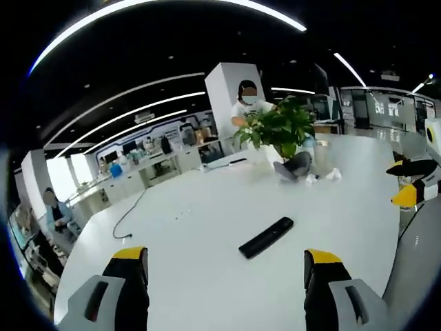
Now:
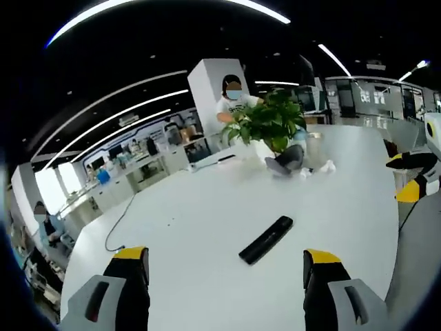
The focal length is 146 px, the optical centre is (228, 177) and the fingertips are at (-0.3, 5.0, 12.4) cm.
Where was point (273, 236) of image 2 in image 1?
[274, 234]
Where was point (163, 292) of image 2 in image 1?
[164, 285]
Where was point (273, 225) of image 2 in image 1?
[275, 224]
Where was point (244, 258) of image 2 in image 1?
[243, 253]
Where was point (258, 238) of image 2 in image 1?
[259, 235]
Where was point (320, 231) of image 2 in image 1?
[321, 233]
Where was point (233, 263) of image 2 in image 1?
[233, 258]
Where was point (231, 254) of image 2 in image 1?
[232, 249]
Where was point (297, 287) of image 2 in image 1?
[298, 287]
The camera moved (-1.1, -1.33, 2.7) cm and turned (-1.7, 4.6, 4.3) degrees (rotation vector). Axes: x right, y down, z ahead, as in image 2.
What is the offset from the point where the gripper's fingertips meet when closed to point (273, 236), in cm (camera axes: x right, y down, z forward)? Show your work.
Same point in image 1: (274, 234)
Lens distortion: small
Without the rotation = (274, 234) rotated by (1.7, -4.6, -4.3) degrees = (265, 225)
Shift in y = 225 − 236 = -11 px
Pixels from centre = 225 − 177 = 48 px
Depth = (focal length × move down − pixels from centre × move ahead) ÷ shift = (146 × (-1.33) − 48 × 2.7) ÷ (-11) = (-194.18 − 129.6) ÷ (-11) = -323.78 ÷ (-11) = 29.4 cm
Right of the camera ≈ 10.1 cm
Down from the camera ≈ 13.0 cm
Offset = (right, down, depth) − fingertips = (10.1, 13.0, 29.4) − (-0.3, 5.0, 12.4) = (10.4, 8.0, 17.0) cm
Is that point where the fingertips would close? no
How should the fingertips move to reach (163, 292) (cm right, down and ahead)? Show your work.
Same point in image 1: (164, 285)
Lens distortion: too large to triangulate
Depth by eye ≈ 22.6 cm
Right of the camera ≈ -14.4 cm
Down from the camera ≈ 25.4 cm
Offset = (right, down, depth) − fingertips = (-14.4, 25.4, 22.6) − (-0.3, 5.0, 12.4) = (-14.1, 20.4, 10.2) cm
Is that point where the fingertips would close? no
